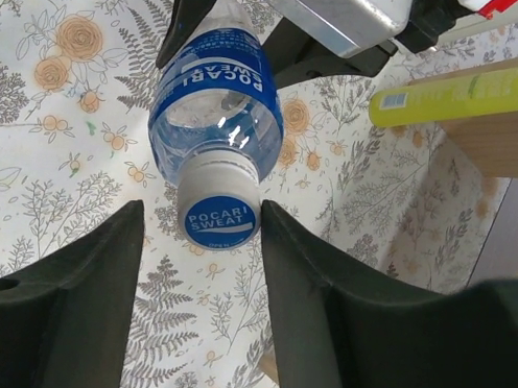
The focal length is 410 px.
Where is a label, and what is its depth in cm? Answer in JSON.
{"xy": [219, 221], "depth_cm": 13.9}
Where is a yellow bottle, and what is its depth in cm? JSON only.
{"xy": [510, 90], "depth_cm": 35.8}
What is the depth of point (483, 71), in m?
0.43
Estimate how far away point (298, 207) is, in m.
0.46
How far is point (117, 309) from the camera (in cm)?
10.6
